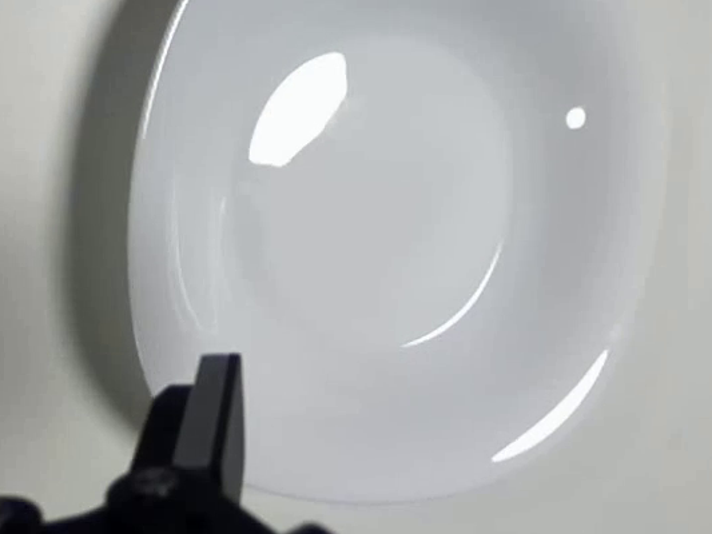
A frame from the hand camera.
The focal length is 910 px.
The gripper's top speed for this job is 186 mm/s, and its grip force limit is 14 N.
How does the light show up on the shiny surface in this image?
As bright white reflections.
need distance the plate at pixel 378,186 to the spot at pixel 335,246
Give it in metres.
0.028 metres
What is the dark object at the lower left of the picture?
Part of the gripper.
Given the spot at pixel 572,359 and the spot at pixel 218,138, return the one farther from the camera.
The spot at pixel 572,359
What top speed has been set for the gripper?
The gripper's top speed is set to 186 mm/s.
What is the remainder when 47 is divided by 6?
The remainder is 5, because 6 times 7 is 42 and 47 minus 42 is 5.
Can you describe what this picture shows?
An empty, glossy white dish with rounded sides sits on a pale surface, with part of a dark gripper at the lower left.
From this vantage point, how far off is the plate at pixel 378,186 in metres?
0.344 metres
